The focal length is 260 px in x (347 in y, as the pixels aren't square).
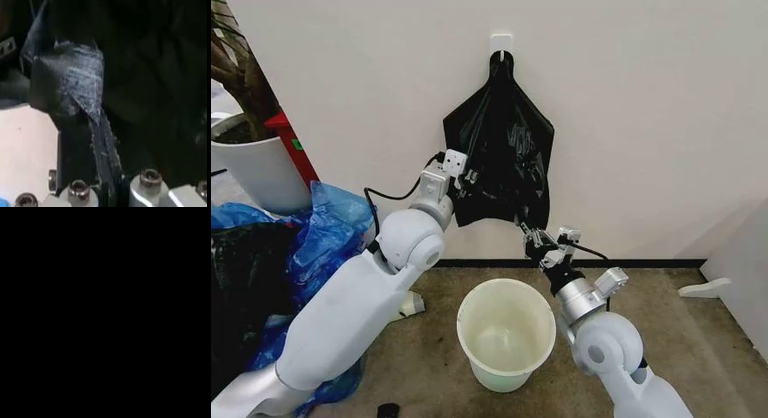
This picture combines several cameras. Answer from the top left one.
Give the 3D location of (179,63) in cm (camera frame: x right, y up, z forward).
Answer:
(8.0, 3.2, 29.6)

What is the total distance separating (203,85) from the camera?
0.299 metres

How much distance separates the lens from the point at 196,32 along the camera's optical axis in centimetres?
28.0

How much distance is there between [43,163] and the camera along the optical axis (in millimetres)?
516

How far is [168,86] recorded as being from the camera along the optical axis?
0.307m

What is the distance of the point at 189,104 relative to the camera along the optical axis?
31.0cm

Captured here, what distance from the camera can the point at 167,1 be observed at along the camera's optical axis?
0.888ft

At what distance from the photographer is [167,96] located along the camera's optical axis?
311 millimetres

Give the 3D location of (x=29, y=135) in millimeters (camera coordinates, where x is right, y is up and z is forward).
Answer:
(-147, -47, 500)

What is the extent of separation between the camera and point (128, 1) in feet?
0.916

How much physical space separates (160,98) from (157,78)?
0.72 inches

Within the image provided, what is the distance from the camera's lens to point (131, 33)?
28.3cm

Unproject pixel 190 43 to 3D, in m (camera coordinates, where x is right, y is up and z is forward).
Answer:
(0.087, 0.046, 0.285)
